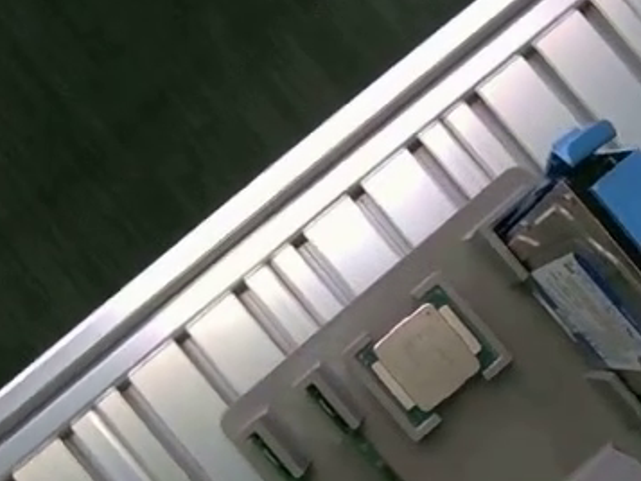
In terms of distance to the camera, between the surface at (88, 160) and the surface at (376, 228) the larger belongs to the surface at (88, 160).
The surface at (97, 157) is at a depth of 4.2 ft.
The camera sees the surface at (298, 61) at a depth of 4.2 ft.
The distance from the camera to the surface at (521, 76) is 1.2 ft.
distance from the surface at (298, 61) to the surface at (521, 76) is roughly 3.1 ft
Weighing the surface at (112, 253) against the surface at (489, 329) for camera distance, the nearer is the surface at (489, 329).
